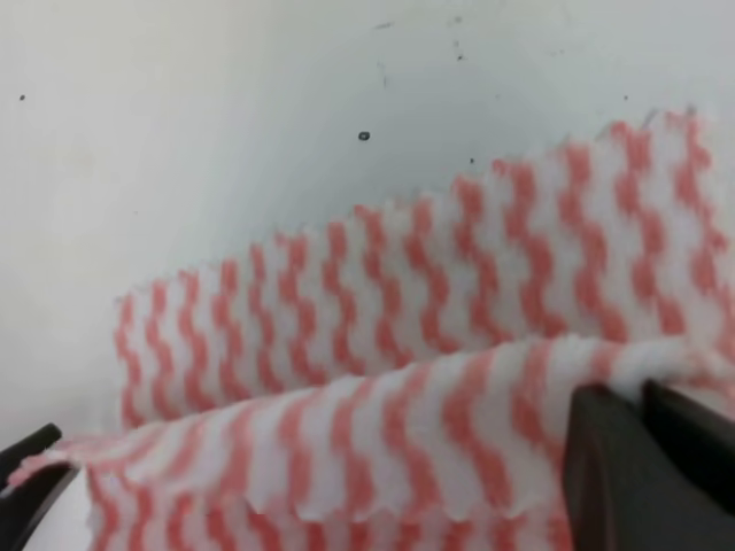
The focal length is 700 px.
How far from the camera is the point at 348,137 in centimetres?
22.4

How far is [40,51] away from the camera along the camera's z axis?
1.008ft

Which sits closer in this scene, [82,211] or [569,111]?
[569,111]

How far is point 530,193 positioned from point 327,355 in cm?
7.5

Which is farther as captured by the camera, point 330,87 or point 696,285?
point 330,87

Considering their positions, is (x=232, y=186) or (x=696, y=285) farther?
(x=232, y=186)

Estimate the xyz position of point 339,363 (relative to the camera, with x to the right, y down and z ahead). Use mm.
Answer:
(-5, 20, 208)

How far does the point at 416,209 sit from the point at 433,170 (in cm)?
1.3

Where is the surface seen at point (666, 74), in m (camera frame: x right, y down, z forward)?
(0.080, -0.057, 0.180)

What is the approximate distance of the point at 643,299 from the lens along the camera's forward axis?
6.77 inches

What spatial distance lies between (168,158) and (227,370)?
0.086m

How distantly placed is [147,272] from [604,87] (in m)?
0.165

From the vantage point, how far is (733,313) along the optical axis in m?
0.164

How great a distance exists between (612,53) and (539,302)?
7.0cm

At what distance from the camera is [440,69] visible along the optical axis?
8.33 inches

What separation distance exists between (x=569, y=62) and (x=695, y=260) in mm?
65

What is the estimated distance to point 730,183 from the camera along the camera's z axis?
0.168 m

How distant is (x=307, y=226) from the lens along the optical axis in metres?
0.224

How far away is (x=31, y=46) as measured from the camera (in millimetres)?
311

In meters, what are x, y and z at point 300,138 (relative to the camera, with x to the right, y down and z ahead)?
(-0.018, -0.053, 0.233)

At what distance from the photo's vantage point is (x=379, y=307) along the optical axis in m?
0.205
